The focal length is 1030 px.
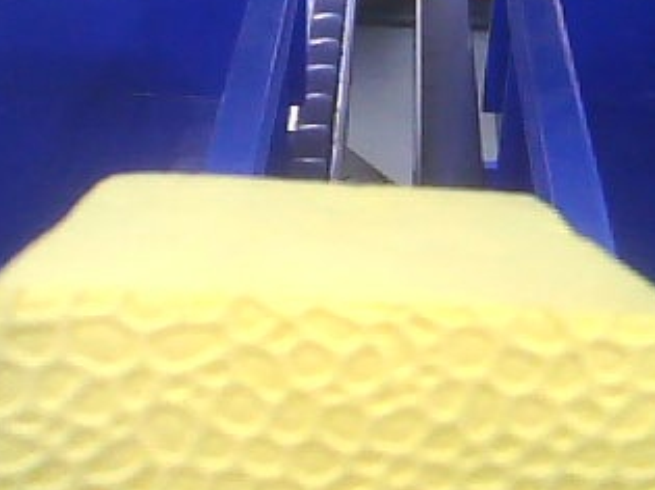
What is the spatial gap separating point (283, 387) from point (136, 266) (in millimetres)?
14

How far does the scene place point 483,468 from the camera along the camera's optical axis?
0.08 meters

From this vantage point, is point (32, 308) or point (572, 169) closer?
point (32, 308)

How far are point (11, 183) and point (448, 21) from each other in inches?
12.44

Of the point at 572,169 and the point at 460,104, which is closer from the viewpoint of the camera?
the point at 572,169

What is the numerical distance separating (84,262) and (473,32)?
65.7 centimetres

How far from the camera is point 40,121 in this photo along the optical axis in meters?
0.66

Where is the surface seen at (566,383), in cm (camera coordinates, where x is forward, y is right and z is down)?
(7.9, 1.8, 1.1)

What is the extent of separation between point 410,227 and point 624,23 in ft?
1.90

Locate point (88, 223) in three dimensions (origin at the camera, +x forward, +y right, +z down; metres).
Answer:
(0.091, -0.021, -0.002)

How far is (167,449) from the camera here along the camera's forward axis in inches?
3.07

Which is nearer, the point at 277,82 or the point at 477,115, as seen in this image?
the point at 277,82

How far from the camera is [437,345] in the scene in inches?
3.02

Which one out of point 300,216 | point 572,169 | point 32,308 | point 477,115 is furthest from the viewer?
point 477,115

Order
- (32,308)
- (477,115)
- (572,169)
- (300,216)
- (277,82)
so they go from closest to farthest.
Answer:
(32,308) < (300,216) < (572,169) < (277,82) < (477,115)

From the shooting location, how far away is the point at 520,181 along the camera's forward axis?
1.349ft

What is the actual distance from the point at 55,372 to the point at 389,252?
3.0cm

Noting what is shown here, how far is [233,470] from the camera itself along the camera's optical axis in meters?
0.08

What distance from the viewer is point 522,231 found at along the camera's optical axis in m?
0.10

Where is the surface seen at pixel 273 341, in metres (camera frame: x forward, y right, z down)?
(0.076, -0.004, 0.007)

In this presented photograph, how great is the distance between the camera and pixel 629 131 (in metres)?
0.66

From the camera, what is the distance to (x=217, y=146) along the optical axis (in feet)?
1.20

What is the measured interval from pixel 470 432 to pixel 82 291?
1.22 inches
